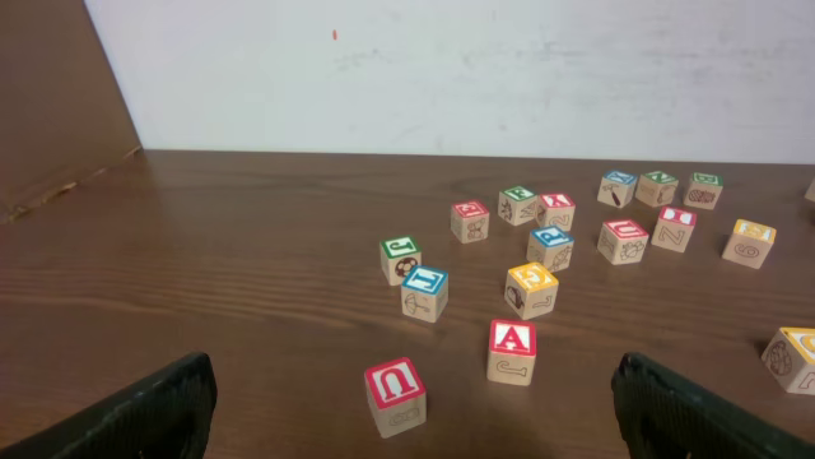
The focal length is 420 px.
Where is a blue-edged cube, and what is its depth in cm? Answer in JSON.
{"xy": [425, 288], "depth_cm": 32.3}
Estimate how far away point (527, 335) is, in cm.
28.0
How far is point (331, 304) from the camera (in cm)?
35.6
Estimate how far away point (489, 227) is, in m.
0.45
